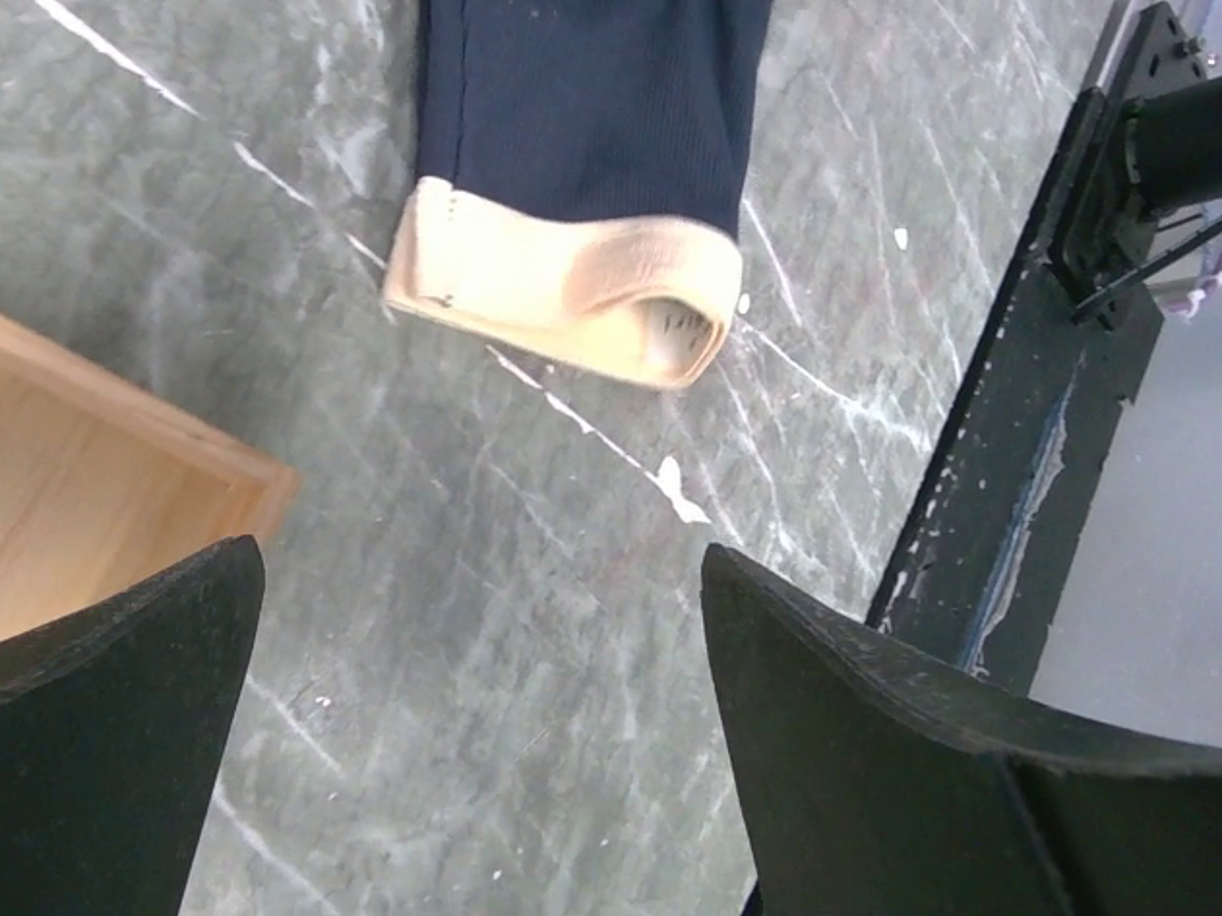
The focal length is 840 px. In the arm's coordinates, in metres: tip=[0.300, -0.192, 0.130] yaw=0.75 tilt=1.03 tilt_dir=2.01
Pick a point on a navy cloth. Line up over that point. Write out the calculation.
Navy cloth: at (585, 90)
Where the gripper would land: (314, 542)
Error right in the image ~ 0.087 m
Error up in the image ~ 0.158 m
Image right, in the arm's axes = (cos(yaw), sin(yaw)) = (cos(0.75), sin(0.75)) = (0.732, 0.682)
Image up, in the arm's axes = (-sin(yaw), cos(yaw)) = (-0.682, 0.732)
Move = error right * image right + error up * image up = 0.087 * (0.732, 0.682) + 0.158 * (-0.682, 0.732) = (-0.044, 0.175) m
Target = tip + move = (0.300, -0.192) + (-0.044, 0.175) = (0.256, -0.017) m
Distance to move = sqrt((-0.044)**2 + 0.175**2) = 0.180 m
Lined up to begin with (within 0.02 m)? 0.180 >= 0.02, so no
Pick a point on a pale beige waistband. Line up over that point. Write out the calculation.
Pale beige waistband: at (609, 293)
Where the gripper would land: (314, 542)
Error right in the image ~ 0.089 m
Error up in the image ~ 0.082 m
Image right, in the arm's axes = (cos(yaw), sin(yaw)) = (cos(0.75), sin(0.75)) = (0.732, 0.682)
Image up, in the arm's axes = (-sin(yaw), cos(yaw)) = (-0.682, 0.732)
Move = error right * image right + error up * image up = 0.089 * (0.732, 0.682) + 0.082 * (-0.682, 0.732) = (0.009, 0.121) m
Target = tip + move = (0.300, -0.192) + (0.009, 0.121) = (0.309, -0.071) m
Distance to move = sqrt(0.009**2 + 0.121**2) = 0.121 m
Lined up to begin with (within 0.02 m)? 0.121 >= 0.02, so no
